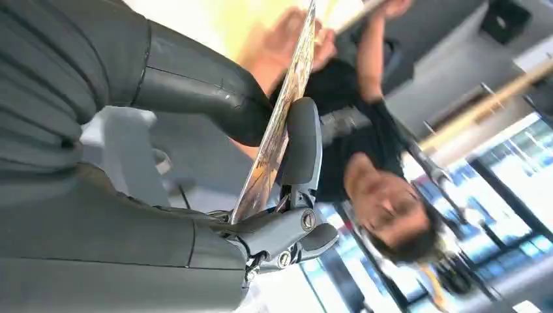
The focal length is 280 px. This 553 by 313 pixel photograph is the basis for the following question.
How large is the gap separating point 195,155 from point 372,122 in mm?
1627

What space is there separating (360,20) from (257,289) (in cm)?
536.1

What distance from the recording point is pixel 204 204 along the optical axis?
10.439 ft

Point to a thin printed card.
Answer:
[279, 127]

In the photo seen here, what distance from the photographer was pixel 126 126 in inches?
57.62

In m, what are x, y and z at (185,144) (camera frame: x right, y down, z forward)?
(-0.677, -0.104, 2.092)

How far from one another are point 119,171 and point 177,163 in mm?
953

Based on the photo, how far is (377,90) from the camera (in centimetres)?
108.5

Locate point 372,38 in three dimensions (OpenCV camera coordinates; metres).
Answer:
(0.326, -0.410, 0.956)

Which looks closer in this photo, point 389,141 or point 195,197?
point 389,141

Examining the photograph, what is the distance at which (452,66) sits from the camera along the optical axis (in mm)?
3226

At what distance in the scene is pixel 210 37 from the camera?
516mm

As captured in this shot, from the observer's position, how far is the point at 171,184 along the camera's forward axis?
246.4 cm

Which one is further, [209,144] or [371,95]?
[209,144]

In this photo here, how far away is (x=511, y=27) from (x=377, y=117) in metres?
2.949

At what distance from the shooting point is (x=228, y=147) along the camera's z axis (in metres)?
2.427

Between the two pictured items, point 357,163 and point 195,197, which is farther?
point 195,197

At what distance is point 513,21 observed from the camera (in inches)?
110.54
